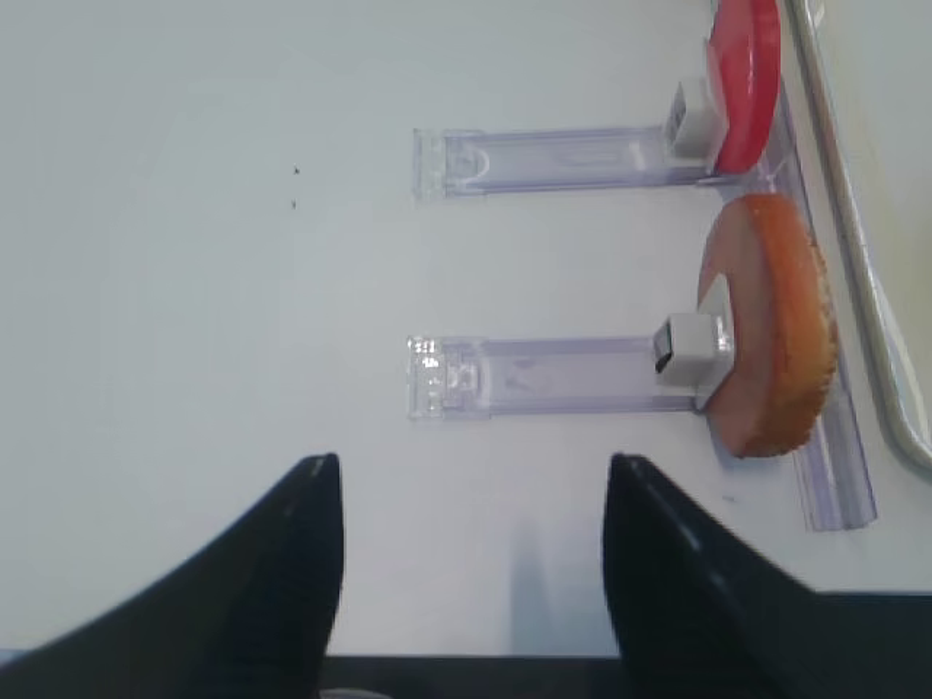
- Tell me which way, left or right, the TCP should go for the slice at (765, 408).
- Right.
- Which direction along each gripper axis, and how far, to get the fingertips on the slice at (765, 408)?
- Right by 0.096m / down by 0.042m / forward by 0.101m.
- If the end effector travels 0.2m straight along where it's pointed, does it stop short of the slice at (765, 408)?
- No.
